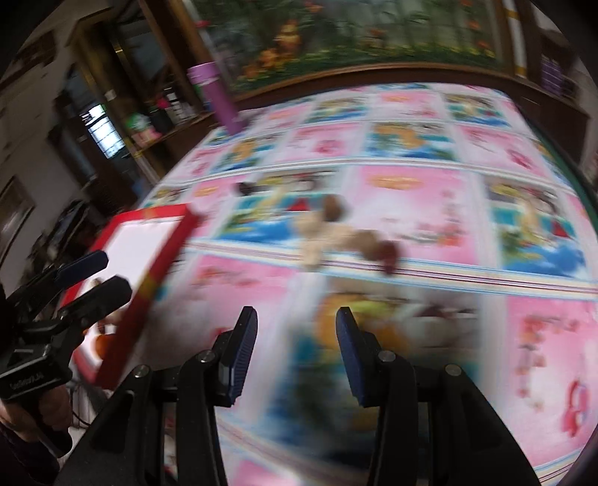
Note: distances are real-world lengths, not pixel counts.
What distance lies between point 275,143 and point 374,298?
335 millimetres

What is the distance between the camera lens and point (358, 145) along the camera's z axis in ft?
0.935

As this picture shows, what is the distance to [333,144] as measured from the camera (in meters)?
0.307

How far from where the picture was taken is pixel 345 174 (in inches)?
9.88

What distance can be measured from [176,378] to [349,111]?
0.474 metres

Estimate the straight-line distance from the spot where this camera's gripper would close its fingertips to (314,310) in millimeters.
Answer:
34

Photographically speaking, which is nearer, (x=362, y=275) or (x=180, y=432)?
(x=180, y=432)

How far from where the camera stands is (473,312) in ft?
0.381

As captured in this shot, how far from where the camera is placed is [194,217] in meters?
0.286

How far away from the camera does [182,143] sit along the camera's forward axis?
142.5 centimetres

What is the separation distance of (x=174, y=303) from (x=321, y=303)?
15.4cm

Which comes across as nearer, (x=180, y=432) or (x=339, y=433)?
(x=180, y=432)

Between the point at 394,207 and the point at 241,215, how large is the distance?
17.0 centimetres

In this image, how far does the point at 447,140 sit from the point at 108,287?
387mm

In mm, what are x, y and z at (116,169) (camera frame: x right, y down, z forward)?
(-2834, -1303, 2627)

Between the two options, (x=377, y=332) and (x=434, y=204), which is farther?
(x=434, y=204)

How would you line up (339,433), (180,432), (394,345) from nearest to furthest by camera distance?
(180,432), (339,433), (394,345)

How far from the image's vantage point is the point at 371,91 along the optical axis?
0.409m

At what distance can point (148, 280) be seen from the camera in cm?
21.9

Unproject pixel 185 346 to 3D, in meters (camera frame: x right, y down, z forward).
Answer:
(-0.097, 0.083, 0.174)

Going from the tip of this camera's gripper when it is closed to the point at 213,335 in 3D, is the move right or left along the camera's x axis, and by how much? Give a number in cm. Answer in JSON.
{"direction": "left", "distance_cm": 6.9}

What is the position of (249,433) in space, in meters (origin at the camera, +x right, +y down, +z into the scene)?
(-0.030, 0.117, 0.114)

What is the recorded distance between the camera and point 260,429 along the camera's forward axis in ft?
0.374

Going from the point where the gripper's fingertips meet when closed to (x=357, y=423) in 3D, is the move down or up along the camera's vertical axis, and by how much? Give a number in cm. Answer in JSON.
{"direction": "down", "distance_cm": 6.2}

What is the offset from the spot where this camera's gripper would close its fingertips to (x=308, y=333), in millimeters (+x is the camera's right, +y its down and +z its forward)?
(7, 19, 22)

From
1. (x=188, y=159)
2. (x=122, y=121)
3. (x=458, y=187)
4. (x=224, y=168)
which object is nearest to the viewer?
(x=458, y=187)

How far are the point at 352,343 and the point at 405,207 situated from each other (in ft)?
0.501
